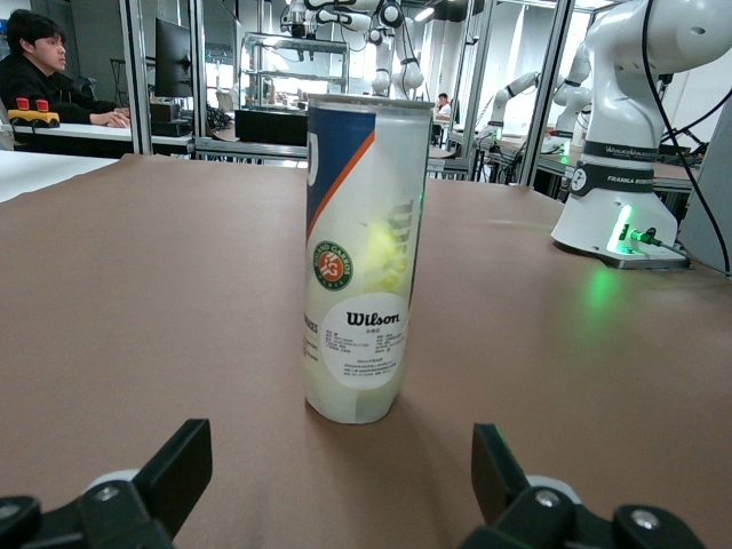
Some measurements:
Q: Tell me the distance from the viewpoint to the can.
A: roughly 0.260 m
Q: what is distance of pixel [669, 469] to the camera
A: roughly 0.297 m
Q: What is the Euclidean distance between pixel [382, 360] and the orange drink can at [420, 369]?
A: I don't see an orange drink can.
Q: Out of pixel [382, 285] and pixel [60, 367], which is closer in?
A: pixel [382, 285]
